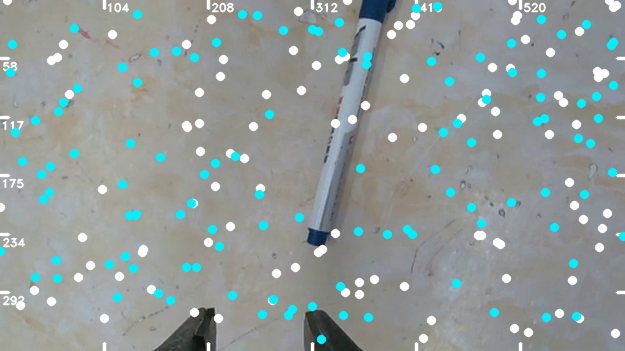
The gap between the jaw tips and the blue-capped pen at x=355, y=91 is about 11.2 cm.
